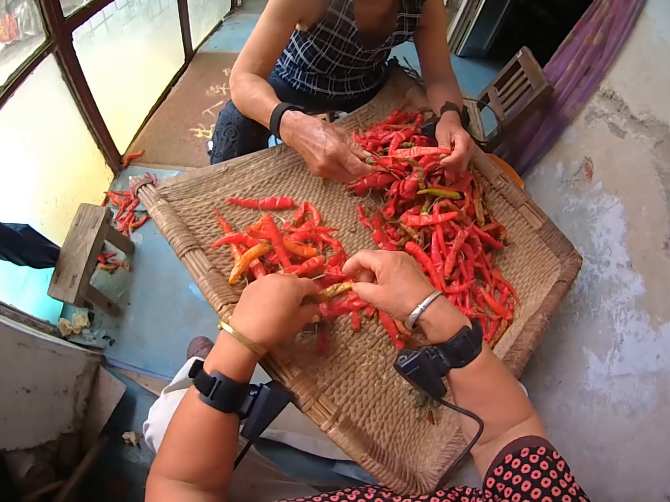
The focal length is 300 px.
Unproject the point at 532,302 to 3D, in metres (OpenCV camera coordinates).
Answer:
(0.414, 0.107, 0.530)

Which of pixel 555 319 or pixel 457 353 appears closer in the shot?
pixel 457 353

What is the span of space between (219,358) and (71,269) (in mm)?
607

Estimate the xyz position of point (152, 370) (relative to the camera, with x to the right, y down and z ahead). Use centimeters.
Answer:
(-50.9, 34.0, 68.9)

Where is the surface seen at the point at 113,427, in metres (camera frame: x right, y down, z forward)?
(-0.562, 0.459, 0.520)

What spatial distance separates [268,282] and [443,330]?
0.189m

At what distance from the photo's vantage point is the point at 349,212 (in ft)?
1.758

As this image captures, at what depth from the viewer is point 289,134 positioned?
433 mm

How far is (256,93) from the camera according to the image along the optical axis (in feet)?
1.481

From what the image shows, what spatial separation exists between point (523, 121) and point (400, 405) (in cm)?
81.6

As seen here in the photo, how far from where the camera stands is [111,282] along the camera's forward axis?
72.9 cm

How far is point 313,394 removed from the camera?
0.309m

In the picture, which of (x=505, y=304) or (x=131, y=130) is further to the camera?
(x=131, y=130)

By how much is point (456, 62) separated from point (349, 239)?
1.993m

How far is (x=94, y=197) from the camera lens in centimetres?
75.8

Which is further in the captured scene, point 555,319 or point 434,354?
point 555,319

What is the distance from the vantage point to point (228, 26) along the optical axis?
1431 mm

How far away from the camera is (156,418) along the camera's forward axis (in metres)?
0.291

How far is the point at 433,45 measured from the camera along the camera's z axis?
54.5 cm

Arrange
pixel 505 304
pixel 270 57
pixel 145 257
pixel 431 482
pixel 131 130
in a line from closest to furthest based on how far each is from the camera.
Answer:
pixel 431 482
pixel 270 57
pixel 505 304
pixel 145 257
pixel 131 130

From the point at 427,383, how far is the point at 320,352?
16.1cm

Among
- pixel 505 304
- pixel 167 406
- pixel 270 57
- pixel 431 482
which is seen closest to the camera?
pixel 431 482

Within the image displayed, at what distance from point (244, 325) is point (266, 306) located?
0.030 metres
